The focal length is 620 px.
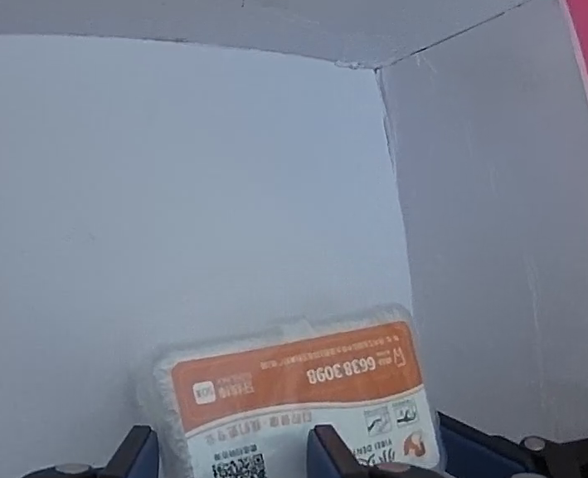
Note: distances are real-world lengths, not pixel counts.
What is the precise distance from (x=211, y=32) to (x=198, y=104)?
25mm

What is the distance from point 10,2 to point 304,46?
11.1 cm

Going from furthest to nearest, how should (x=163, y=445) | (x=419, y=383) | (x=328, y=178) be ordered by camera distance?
(x=328, y=178) > (x=419, y=383) > (x=163, y=445)

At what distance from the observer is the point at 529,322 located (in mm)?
209

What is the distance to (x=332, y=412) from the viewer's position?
166mm

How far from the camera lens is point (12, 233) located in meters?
0.17

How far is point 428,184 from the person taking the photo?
0.24 meters

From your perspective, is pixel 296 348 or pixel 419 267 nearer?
pixel 296 348

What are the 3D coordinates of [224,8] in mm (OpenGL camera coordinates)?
(-20, 72, -185)

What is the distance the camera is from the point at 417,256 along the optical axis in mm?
252

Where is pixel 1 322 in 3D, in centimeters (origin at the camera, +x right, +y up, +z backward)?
(-8.2, -2.3, -16.0)

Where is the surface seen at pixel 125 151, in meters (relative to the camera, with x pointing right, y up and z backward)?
(-0.052, 0.028, -0.189)

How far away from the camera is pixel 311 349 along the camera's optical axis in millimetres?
169

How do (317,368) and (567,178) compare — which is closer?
(317,368)

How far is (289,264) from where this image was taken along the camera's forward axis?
220mm

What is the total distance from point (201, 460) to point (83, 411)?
0.04 metres

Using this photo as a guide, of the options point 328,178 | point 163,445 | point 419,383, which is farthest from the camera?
point 328,178

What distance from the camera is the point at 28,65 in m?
0.17

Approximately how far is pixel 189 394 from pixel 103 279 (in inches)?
1.96

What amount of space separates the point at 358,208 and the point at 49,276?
0.12 meters

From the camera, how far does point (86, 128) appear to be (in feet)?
0.60
